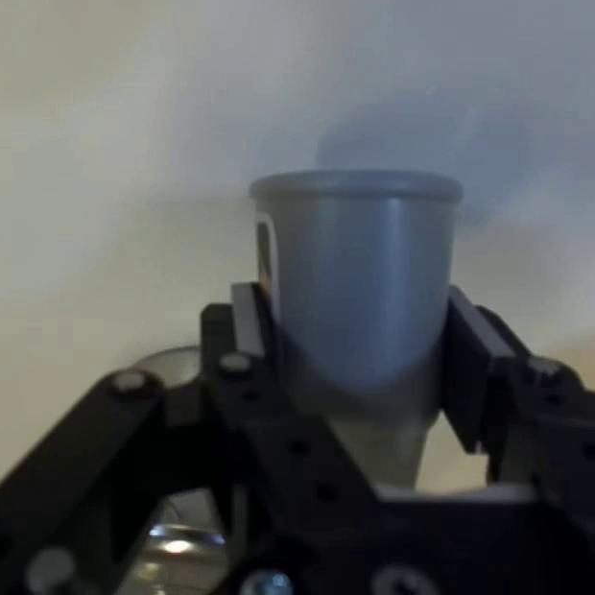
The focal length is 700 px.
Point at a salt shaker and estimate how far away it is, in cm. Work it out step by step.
Location: (365, 268)
Opposite edges: (271, 315), (441, 333)
Apparent size = √((441 - 271)² + (333 - 315)²) = 171 px
True size ≈ 3.6 cm
Depth = focal length × true size / apparent size = 700 × 3.6 / 171 = 14.7 cm
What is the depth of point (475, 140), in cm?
17.3
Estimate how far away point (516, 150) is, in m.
0.173
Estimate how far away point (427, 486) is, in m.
0.306
